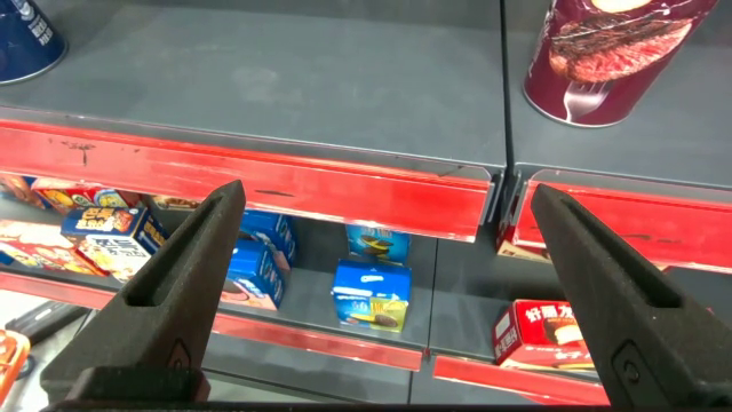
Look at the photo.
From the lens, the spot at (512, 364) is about 50.8 centimeters away.
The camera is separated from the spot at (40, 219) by 62.4 centimeters.
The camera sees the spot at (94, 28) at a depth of 30.7 centimeters.
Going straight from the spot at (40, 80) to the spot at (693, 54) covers 46.1 centimeters.
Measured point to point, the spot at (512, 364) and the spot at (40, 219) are 78.2 centimeters apart.
